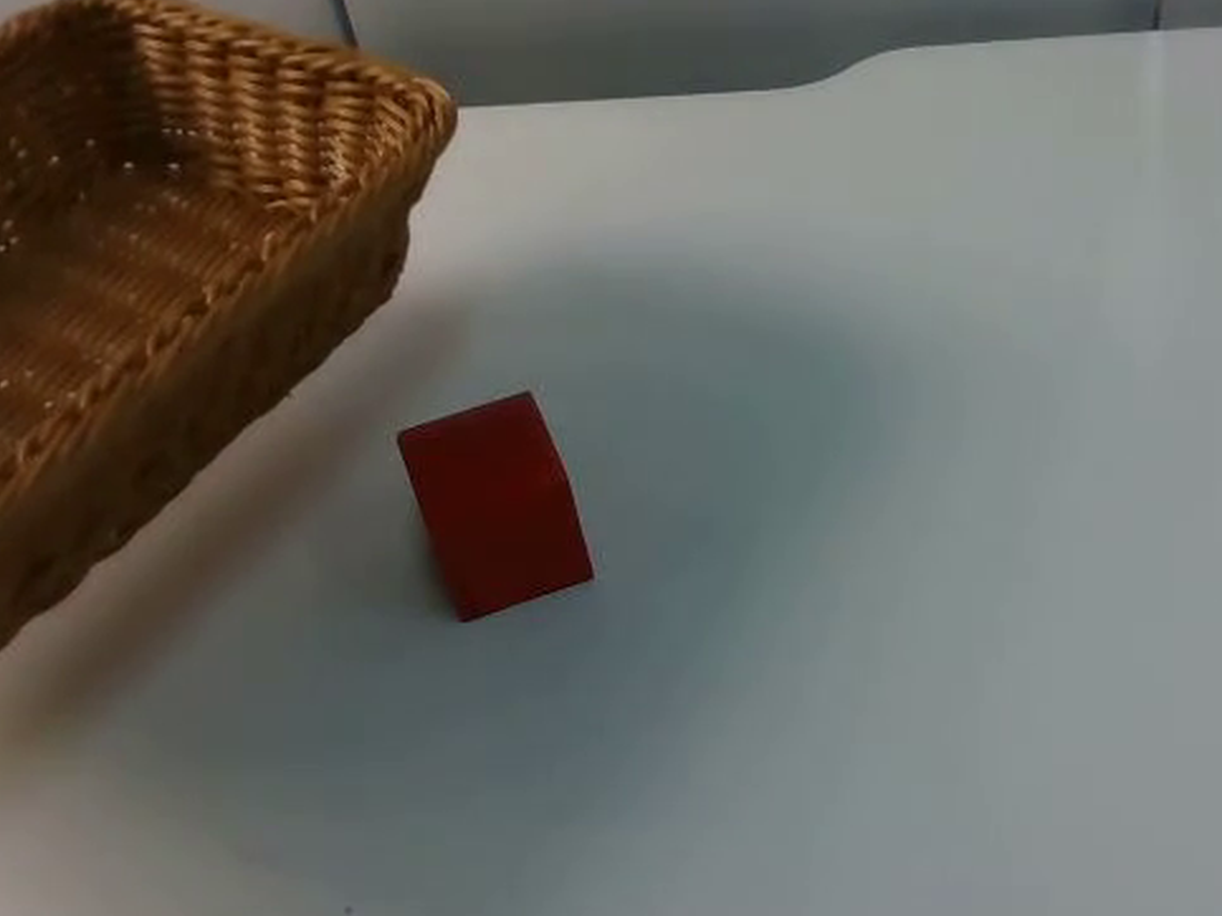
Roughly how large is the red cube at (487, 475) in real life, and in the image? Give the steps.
Physical span ≈ 6.6 cm
Opposite edges: (466, 410), (527, 597)
Span in the image = √((527 - 466)² + (597 - 410)²) = 197 px
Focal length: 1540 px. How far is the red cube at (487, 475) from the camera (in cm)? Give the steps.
Distance = focal length · physical span / span in the image = 1540 · 6.6 / 197 = 51.6 cm
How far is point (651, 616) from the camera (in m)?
0.519
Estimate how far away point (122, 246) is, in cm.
59.7
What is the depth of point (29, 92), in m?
0.586
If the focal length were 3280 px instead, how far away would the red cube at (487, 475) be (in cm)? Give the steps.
Distance = focal length · physical span / span in the image = 3280 · 6.6 / 197 = 109.9 cm
